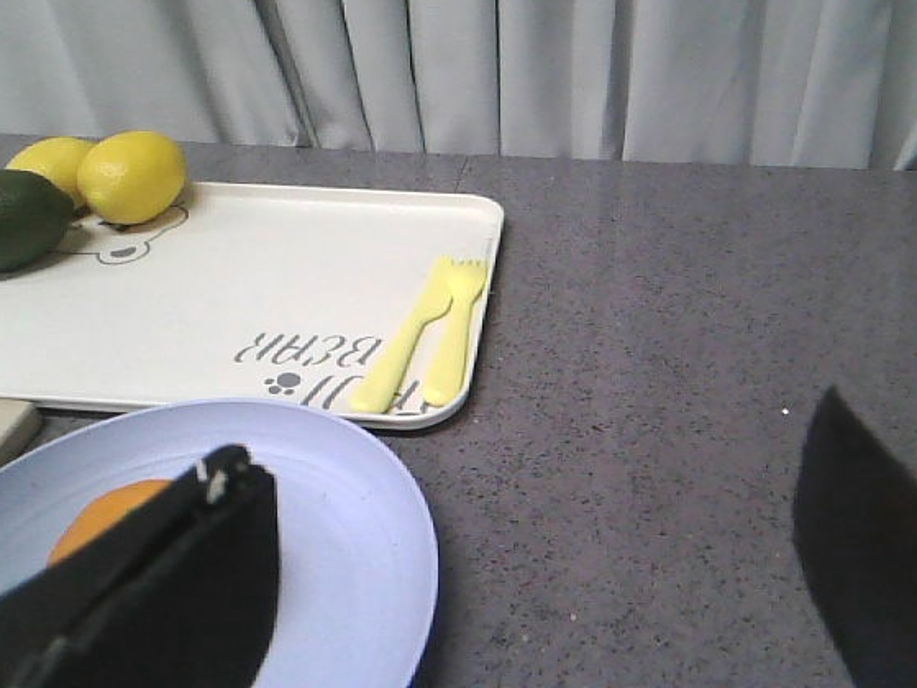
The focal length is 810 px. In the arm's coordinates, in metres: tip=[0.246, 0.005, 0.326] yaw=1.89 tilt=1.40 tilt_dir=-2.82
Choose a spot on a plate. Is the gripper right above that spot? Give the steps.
Plate: at (360, 547)
Spot straight below the gripper: below the image
Gap right in the image: about -0.079 m
Gap up in the image: about 0.168 m
Image right, in the arm's axes = (cos(yaw), sin(yaw)) = (cos(1.89), sin(1.89)) = (-0.314, 0.949)
Image up, in the arm's axes = (-sin(yaw), cos(yaw)) = (-0.949, -0.314)
Move = gap right * image right + gap up * image up = -0.079 * (-0.314, 0.949) + 0.168 * (-0.949, -0.314) = (-0.135, -0.128) m
New position = tip + move = (0.246, 0.005) + (-0.135, -0.128) = (0.111, -0.123) m
Length of the move = sqrt((-0.135)^2 + (-0.128)^2) = 0.186 m
Lined up (within 0.02 m)? 0.186 >= 0.02, so no
